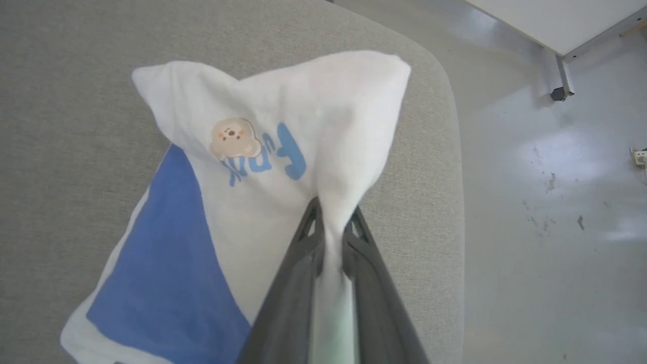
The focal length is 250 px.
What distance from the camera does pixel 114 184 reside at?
0.555 ft

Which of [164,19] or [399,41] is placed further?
[399,41]

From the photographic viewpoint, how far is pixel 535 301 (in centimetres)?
73.4

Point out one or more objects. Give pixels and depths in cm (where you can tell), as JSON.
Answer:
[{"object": "table", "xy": [61, 101], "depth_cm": 16.7}, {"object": "garment", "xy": [262, 202]}]

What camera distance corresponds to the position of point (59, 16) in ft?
0.587

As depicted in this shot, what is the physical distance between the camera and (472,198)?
749 millimetres

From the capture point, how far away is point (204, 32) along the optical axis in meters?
0.220

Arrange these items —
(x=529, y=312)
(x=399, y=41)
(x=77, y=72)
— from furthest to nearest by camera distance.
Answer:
(x=529, y=312) > (x=399, y=41) > (x=77, y=72)

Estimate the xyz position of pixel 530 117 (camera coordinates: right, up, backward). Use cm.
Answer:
(79.9, 25.0, -93.3)

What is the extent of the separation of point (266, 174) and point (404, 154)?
0.637 ft

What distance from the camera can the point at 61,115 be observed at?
0.544ft

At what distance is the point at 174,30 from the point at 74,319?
0.227 metres

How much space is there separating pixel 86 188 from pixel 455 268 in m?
0.337

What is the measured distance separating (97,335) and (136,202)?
0.275 ft

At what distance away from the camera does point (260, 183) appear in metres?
0.121

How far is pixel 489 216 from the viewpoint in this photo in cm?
75.4

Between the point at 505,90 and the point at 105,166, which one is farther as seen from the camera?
the point at 505,90

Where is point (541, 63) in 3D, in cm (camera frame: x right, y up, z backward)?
(95.2, 51.6, -104.6)
